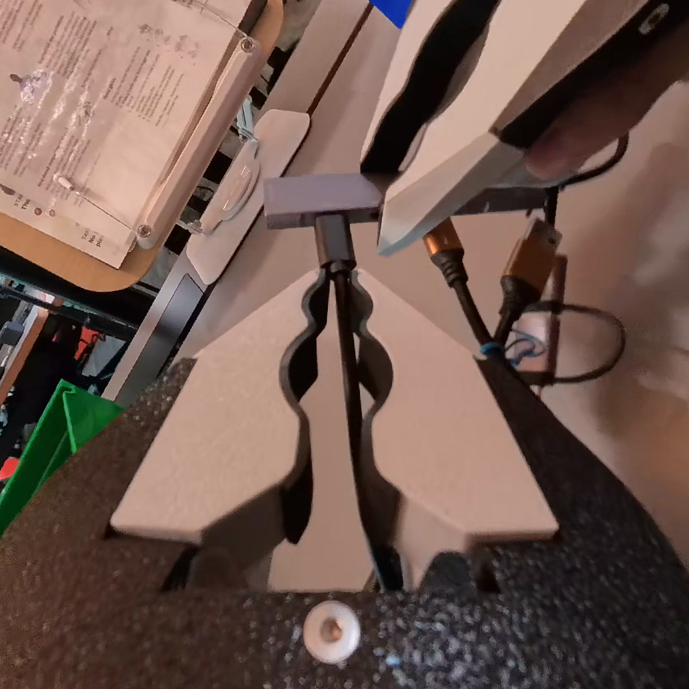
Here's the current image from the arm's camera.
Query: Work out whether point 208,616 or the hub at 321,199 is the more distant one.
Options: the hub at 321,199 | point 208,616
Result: the hub at 321,199
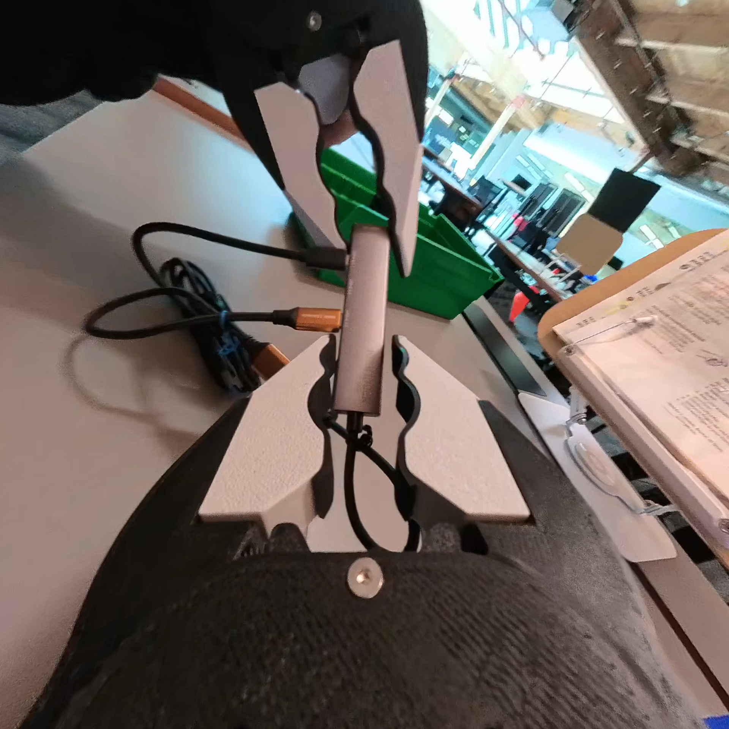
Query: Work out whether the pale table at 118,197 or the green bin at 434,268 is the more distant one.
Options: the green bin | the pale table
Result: the green bin
